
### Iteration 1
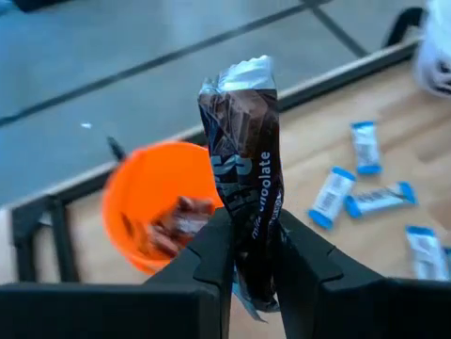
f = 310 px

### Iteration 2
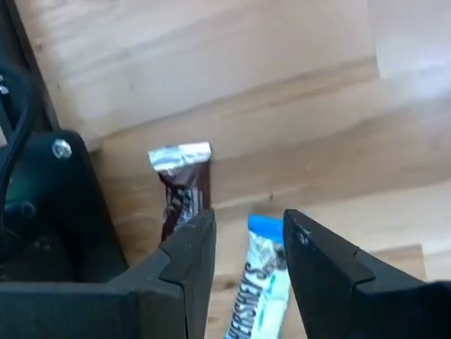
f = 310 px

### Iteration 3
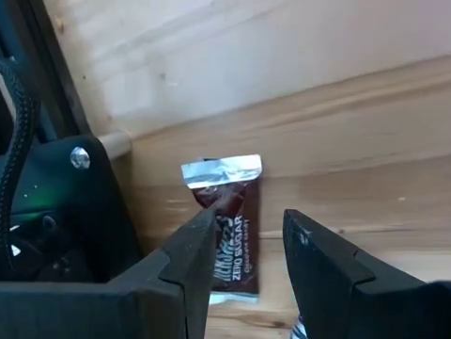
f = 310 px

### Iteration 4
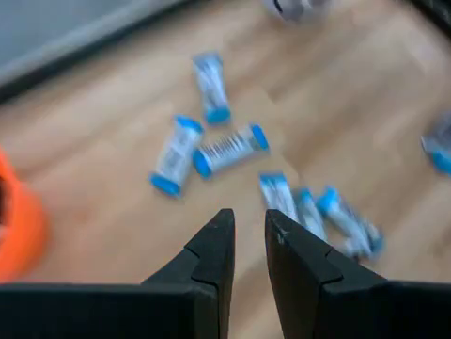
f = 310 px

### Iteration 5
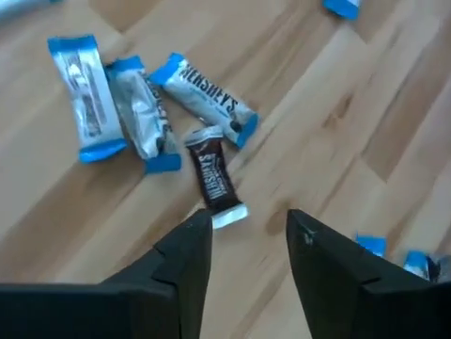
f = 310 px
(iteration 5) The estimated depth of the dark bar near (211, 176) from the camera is 235 mm.
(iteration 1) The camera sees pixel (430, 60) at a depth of 476 mm.
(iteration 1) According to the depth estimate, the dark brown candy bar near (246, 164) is 83 mm from the camera.
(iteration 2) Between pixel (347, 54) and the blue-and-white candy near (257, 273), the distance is 119 mm.
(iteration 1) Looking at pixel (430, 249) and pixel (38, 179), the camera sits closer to pixel (430, 249).
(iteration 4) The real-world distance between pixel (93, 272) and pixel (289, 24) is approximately 427 mm.
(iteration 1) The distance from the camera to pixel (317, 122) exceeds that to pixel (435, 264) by 142 mm.
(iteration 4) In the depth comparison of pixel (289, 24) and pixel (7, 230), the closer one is pixel (7, 230).
